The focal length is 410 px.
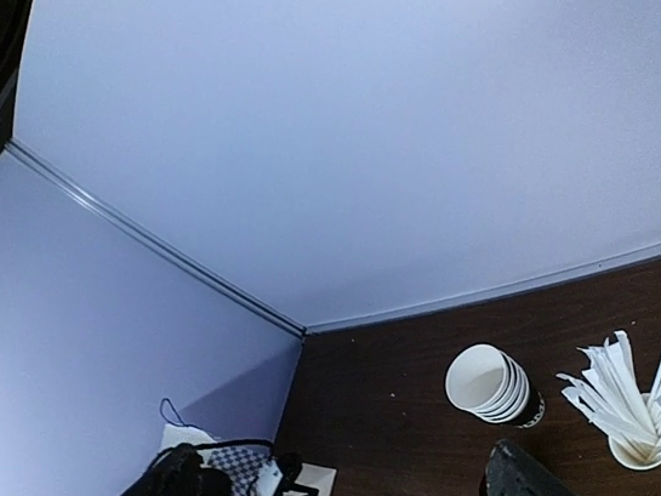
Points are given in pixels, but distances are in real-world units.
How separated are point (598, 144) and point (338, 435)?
73.8cm

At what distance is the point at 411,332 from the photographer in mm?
851

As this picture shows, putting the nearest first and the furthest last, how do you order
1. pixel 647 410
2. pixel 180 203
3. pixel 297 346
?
pixel 647 410
pixel 180 203
pixel 297 346

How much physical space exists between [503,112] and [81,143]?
0.78 metres

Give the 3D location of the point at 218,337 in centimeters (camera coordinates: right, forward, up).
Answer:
(-28.9, 102.4, -23.2)

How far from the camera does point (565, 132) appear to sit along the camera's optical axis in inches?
17.41

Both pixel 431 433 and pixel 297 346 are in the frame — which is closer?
pixel 431 433

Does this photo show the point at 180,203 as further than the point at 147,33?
Yes

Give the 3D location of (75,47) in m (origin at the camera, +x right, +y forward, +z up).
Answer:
(-0.409, 0.519, 0.320)

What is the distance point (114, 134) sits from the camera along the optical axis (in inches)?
26.63

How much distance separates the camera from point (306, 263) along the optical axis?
0.87 meters

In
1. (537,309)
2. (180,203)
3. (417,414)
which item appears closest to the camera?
(537,309)

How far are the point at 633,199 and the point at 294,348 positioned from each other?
950mm

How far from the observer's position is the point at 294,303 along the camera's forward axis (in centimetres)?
105.6

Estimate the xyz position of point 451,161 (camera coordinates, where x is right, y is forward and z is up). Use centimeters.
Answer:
(16.7, 54.2, 11.9)

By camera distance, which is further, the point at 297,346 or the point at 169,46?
the point at 297,346

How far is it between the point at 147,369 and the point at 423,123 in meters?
0.79

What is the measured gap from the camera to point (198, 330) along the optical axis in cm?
99.0

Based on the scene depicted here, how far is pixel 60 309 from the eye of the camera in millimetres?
767

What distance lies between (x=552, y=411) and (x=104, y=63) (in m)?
0.88

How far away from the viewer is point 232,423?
3.202 ft

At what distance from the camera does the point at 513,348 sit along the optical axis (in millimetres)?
645

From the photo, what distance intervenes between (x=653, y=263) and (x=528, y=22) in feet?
1.43
